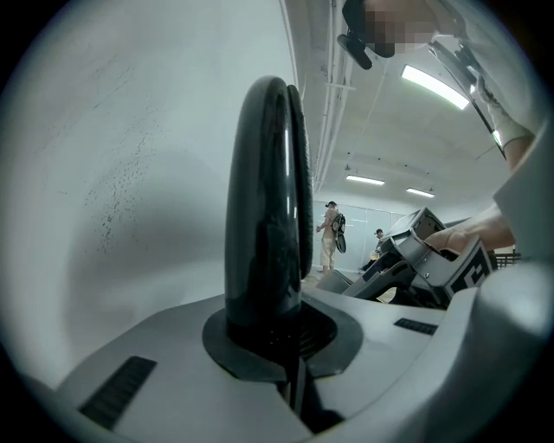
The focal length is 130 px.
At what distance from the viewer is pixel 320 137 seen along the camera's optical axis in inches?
74.67

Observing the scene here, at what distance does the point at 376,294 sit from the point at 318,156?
2761 millimetres

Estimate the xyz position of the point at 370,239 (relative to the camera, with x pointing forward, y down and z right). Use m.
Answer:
(3.353, 0.541, 2.851)

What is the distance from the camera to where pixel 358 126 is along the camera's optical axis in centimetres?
195.5

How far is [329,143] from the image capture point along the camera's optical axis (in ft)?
6.628

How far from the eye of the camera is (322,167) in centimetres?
274.5

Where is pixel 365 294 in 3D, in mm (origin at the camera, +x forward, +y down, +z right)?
(144, 101, 125)

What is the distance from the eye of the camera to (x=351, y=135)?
2206mm

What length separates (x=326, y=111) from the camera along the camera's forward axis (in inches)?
54.84

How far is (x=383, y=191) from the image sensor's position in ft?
10.882

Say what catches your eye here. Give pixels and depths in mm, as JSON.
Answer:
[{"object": "backrest", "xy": [264, 198], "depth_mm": 63}]

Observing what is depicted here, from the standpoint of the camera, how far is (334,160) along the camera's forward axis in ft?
10.083
